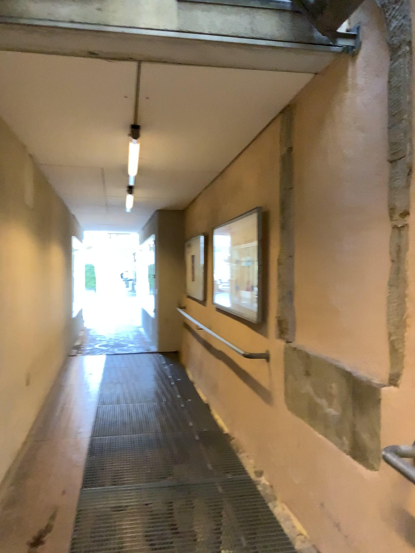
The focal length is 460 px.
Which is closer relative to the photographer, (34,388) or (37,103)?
(37,103)

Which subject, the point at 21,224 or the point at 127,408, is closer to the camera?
the point at 21,224

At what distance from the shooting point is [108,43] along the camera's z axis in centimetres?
217

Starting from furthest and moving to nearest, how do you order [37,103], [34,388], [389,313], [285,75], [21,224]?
[34,388]
[21,224]
[37,103]
[285,75]
[389,313]

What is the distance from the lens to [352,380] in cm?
216

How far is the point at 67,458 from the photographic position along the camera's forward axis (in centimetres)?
363

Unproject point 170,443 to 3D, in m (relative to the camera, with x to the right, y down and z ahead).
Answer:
(-0.32, 1.44, 3.97)

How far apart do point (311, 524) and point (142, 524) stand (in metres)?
0.97

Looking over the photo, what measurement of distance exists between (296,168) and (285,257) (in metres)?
0.59

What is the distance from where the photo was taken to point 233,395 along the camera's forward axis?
4219 mm

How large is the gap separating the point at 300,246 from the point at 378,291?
0.97 metres

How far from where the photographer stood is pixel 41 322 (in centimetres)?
472

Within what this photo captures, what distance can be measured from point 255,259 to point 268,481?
1616mm

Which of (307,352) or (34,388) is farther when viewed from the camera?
(34,388)

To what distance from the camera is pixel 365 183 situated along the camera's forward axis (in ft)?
6.96

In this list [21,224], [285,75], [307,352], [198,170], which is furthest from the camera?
[198,170]

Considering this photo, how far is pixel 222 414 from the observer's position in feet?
14.7

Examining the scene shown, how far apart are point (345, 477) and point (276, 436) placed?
39.6 inches

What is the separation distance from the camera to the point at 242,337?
4.03 meters

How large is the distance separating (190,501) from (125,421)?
168cm

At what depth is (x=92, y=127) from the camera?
11.1ft

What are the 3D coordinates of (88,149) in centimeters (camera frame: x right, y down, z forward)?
(-104, -109, 400)

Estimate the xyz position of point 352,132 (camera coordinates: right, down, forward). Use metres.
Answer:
(0.70, -0.69, 2.24)
